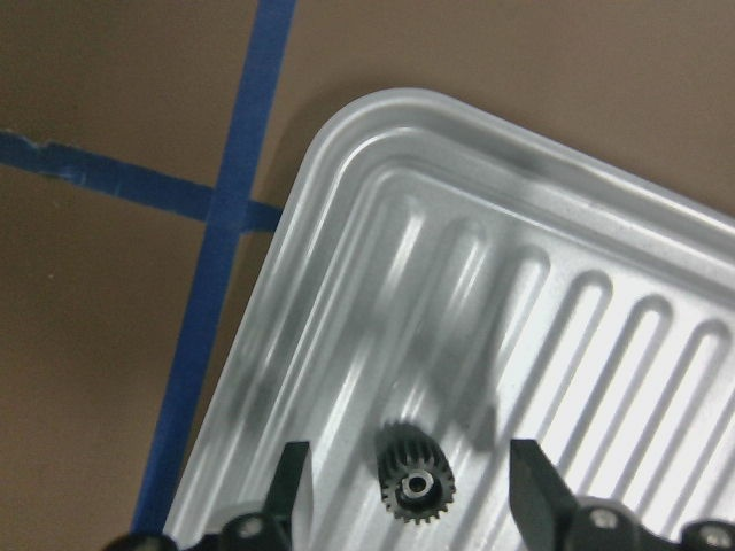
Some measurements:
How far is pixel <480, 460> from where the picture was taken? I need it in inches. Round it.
6 inches

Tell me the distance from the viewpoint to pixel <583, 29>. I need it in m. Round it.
0.15 meters

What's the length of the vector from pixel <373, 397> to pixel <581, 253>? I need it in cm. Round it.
7 centimeters

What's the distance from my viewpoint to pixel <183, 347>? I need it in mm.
156 millimeters

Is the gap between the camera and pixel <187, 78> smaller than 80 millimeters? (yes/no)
no

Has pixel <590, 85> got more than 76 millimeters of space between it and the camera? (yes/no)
yes

